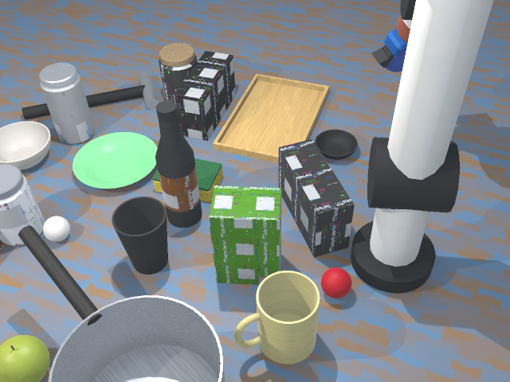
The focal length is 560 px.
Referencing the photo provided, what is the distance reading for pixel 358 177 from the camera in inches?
40.43

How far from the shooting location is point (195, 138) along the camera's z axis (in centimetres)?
111.8

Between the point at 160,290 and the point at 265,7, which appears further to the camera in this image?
the point at 265,7

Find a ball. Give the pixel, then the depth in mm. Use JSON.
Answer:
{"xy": [56, 228], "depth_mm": 908}

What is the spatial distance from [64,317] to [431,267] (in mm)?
553

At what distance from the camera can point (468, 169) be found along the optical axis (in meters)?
1.03

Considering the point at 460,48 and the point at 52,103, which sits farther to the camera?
the point at 52,103

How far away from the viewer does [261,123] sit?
1142mm

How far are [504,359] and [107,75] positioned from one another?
994 mm

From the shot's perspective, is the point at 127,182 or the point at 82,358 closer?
the point at 82,358

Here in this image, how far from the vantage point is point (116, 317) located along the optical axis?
2.381 ft

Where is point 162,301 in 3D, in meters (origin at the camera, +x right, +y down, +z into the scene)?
(-0.119, 0.141, 0.717)

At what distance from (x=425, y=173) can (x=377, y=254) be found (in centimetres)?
18.5

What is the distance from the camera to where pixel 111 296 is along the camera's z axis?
33.66 inches

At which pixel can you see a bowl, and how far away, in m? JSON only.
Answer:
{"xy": [24, 144], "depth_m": 1.107}

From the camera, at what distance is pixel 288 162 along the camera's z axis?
907 millimetres

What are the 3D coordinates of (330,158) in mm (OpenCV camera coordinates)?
(141, -60, 1047)

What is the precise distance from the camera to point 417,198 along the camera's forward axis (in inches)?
28.28

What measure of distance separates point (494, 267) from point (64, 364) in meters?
0.64
